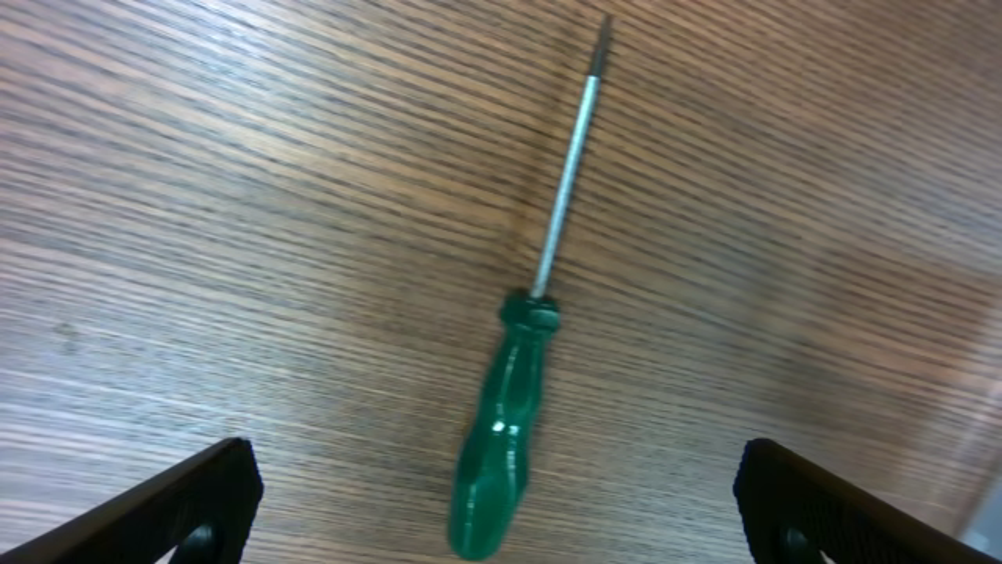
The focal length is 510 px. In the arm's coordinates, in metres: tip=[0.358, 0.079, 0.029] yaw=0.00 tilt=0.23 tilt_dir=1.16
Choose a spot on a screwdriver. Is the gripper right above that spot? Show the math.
Screwdriver: pixel (492, 467)
Going straight down, the gripper lands at: (487, 393)
Offset right in the image ≈ 0.001 m
Offset up in the image ≈ -0.019 m
Image right, in the arm's axes = (cos(yaw), sin(yaw)) = (cos(0.00), sin(0.00)) = (1.000, 0.000)
Image up, in the arm's axes = (-sin(yaw), cos(yaw)) = (0.000, 1.000)
Move = offset right × image right + offset up × image up = 0.001 × (1.000, 0.000) + (-0.019) × (0.000, 1.000) = (0.001, -0.019) m
Target = tip + move = (0.358, 0.079) + (0.001, -0.019) = (0.359, 0.060) m
Distance to move = √(0.001² + (-0.019)²) = 0.019 m
Lined up (within 0.02 m)? 0.019 < 0.02, so yes
